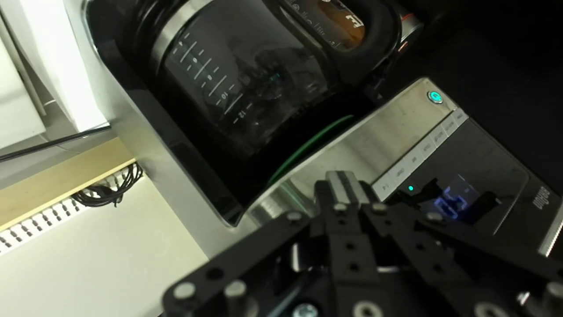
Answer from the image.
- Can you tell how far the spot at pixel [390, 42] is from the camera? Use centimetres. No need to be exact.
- ~25 cm
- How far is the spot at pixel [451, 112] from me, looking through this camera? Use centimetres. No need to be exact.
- ~23 cm
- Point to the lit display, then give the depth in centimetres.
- [455, 200], 19 cm
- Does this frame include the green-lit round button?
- yep
